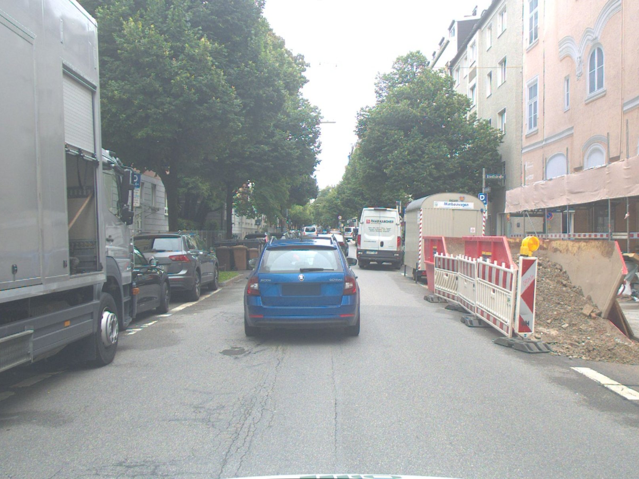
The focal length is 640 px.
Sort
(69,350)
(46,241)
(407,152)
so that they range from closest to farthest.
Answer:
(46,241) → (69,350) → (407,152)

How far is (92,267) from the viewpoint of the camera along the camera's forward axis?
7334 millimetres

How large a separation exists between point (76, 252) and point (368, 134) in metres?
29.0

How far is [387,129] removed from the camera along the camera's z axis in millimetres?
34399

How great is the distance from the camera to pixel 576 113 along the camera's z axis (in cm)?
2212

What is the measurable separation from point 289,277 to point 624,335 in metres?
5.28

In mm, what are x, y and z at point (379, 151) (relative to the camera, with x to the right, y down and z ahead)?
(3495, -4891, 37526)

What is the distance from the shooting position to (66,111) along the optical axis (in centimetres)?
638

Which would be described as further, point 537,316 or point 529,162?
point 529,162

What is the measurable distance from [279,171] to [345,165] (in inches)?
1707

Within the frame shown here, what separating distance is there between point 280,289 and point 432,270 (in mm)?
10359

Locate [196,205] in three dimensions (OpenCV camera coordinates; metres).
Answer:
(-9.84, -2.59, 51.56)

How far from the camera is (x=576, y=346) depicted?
8.99 m

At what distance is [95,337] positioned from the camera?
7.18 m

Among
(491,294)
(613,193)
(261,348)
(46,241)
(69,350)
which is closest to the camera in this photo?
(46,241)

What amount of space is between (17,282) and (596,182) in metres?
17.4

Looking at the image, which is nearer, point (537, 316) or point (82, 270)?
point (82, 270)

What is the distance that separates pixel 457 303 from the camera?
13785mm

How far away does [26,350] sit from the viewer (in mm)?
5366

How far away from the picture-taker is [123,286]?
8476mm

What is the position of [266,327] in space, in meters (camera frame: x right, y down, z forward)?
(-0.71, 1.14, 8.74)

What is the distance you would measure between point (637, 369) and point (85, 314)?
6509 mm

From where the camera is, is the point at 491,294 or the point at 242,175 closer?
the point at 491,294
